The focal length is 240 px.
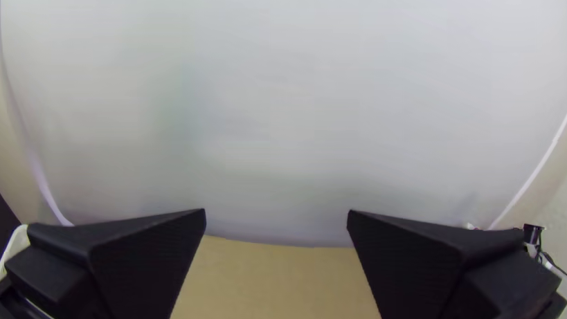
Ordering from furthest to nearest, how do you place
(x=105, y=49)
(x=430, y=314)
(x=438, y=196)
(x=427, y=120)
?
(x=438, y=196) → (x=427, y=120) → (x=105, y=49) → (x=430, y=314)

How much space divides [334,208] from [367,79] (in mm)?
348

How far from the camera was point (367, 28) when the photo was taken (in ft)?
1.067

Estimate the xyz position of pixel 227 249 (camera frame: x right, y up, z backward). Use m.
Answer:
(-0.130, -0.212, -0.523)

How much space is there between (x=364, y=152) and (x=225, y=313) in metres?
0.445

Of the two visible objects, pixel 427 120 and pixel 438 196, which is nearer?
pixel 427 120

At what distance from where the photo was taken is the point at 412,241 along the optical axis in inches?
2.45

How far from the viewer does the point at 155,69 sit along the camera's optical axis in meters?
0.343

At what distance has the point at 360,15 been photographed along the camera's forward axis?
1.021 feet

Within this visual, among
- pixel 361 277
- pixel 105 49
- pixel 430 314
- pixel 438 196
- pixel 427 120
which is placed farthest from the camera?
pixel 438 196

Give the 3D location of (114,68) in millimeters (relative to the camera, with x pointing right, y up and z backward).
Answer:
(-300, 162, -325)

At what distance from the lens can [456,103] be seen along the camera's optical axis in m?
0.416

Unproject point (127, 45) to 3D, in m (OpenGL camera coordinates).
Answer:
(-0.261, 0.192, -0.304)

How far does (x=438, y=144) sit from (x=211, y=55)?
525 millimetres

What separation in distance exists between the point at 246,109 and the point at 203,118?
82 mm

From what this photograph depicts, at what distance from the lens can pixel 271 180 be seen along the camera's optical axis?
0.528 m

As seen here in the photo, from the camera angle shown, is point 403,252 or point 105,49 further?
point 105,49

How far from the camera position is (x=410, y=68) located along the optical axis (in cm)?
37.1

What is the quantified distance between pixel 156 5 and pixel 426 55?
46.4 cm

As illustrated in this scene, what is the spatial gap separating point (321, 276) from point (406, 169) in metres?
0.329

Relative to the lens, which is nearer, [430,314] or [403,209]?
[430,314]

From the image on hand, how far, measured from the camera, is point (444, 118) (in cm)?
44.2

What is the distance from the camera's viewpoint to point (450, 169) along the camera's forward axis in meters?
0.548
